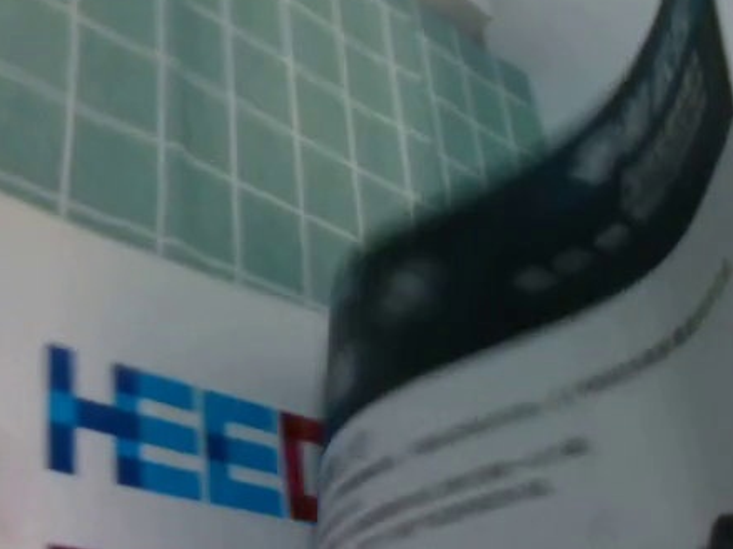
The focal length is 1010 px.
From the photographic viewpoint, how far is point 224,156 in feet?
1.427

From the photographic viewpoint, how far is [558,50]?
70.8 centimetres

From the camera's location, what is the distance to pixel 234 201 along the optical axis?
42.3cm

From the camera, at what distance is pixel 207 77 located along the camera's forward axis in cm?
45.3

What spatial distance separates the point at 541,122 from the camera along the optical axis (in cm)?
70.1

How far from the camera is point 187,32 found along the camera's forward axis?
0.457 metres

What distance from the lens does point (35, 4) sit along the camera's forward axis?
38.9 centimetres

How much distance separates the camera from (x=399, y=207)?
0.523m
